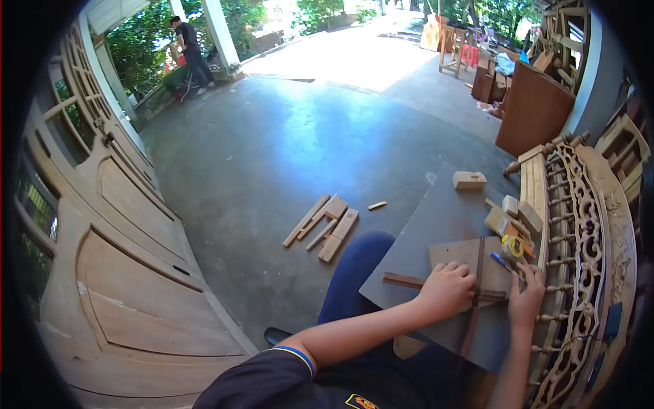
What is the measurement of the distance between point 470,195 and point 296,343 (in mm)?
551

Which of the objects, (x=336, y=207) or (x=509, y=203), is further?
(x=336, y=207)

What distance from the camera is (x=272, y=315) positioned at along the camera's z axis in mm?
826

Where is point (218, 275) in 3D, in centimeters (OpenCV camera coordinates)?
(-61.1, 34.6, 92.7)

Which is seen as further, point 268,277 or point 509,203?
point 268,277

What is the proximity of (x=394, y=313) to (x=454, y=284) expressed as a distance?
4.51 inches

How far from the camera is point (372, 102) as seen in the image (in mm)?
1760

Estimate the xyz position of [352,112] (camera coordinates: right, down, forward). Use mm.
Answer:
(133, -814, 1631)

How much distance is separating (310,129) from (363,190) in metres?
0.703

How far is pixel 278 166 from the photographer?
1.313m

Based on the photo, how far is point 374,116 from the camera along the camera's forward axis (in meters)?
1.574

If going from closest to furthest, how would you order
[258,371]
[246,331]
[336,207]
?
[258,371], [246,331], [336,207]

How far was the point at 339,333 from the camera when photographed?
296 mm

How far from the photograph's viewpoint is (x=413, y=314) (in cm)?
29.0

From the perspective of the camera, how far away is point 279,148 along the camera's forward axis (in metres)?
1.418

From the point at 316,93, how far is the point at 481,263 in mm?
2131

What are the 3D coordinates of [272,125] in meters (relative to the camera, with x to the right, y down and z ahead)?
(-0.534, -0.704, 1.609)

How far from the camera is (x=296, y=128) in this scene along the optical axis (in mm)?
1545

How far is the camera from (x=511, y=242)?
14.37 inches

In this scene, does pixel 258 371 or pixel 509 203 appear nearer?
pixel 258 371

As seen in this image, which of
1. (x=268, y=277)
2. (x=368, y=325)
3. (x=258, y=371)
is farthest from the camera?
(x=268, y=277)

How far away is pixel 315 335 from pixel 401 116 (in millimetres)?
1734

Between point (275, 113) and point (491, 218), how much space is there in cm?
184.9
